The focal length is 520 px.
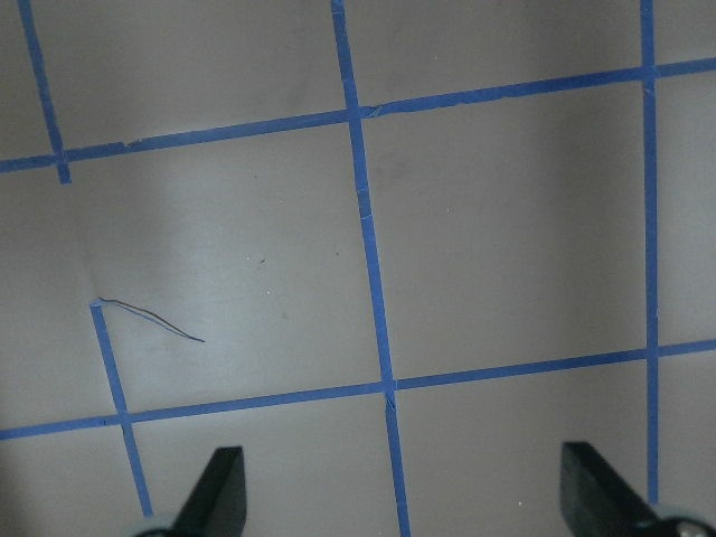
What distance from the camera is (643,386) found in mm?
472

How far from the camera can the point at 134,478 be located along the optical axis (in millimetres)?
492

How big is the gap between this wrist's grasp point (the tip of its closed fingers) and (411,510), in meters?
0.385

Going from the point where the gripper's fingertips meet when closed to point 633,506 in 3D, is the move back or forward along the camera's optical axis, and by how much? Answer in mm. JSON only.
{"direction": "back", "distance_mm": 49}

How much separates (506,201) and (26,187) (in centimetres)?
40.4

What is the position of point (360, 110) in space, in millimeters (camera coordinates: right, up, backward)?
(-3, 126, -420)

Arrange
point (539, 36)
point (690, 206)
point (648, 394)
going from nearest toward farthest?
point (539, 36) → point (690, 206) → point (648, 394)

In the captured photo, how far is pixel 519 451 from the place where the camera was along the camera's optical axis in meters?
0.486

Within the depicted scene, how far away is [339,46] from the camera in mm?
410

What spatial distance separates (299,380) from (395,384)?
0.088 metres

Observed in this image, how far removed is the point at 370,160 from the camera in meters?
0.429

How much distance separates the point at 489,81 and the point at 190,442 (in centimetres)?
41.5

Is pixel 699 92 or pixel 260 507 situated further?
pixel 260 507

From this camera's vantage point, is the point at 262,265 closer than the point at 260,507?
Yes

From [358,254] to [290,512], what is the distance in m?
0.263

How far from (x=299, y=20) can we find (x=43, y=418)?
422 millimetres

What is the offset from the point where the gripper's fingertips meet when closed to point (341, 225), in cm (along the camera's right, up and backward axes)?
(-3.0, 9.4, -28.1)

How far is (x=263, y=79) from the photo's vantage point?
16.33 inches

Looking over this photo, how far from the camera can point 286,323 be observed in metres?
0.459

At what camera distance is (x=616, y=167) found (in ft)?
1.412

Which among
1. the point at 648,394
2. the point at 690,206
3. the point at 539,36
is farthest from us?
the point at 648,394

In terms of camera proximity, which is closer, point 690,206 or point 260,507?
point 690,206

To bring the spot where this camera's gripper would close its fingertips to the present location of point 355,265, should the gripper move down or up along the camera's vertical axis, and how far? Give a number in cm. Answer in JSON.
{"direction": "up", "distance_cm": 6.0}

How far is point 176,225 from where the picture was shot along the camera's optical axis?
44.0cm

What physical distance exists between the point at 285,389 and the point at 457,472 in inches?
7.12

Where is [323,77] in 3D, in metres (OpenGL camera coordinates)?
(-0.033, 0.150, -0.415)

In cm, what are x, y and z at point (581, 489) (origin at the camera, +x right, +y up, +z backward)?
(5.5, -5.7, -13.2)
